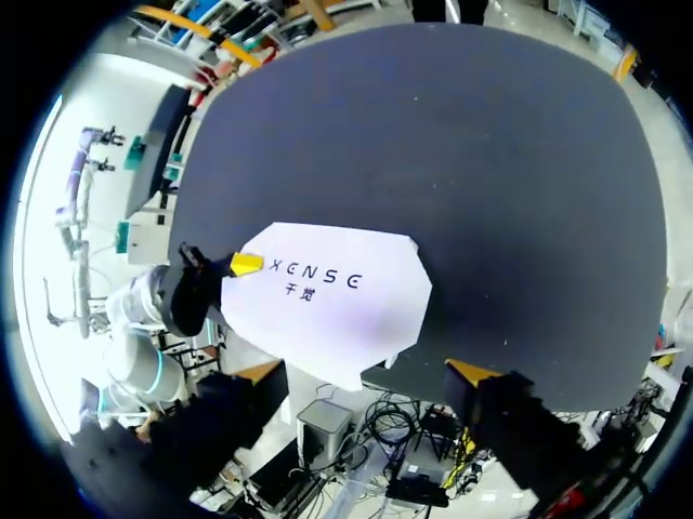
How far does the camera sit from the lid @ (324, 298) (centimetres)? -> 22.7cm
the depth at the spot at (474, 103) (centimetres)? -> 22.1cm
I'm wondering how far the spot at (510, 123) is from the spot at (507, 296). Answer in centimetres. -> 23.5cm
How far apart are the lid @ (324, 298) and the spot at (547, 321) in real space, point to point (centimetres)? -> 26.8cm
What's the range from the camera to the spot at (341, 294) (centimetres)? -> 22.5cm
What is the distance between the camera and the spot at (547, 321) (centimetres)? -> 20.5cm
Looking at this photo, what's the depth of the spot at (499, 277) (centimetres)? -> 22.9cm
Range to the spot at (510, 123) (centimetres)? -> 20.6cm
